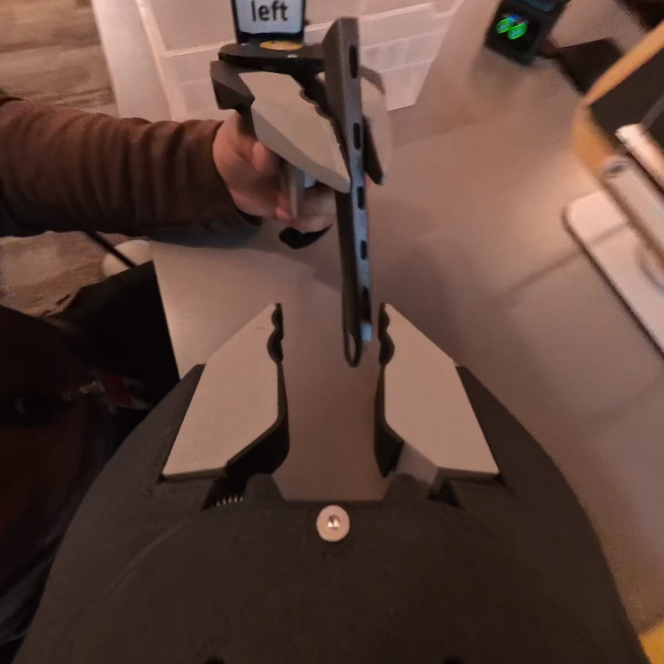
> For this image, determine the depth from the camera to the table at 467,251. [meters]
0.304
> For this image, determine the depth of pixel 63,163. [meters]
0.238
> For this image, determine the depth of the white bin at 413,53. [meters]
0.290
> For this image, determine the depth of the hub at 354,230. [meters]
0.118
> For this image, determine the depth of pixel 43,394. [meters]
0.285
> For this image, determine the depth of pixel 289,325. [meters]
0.272
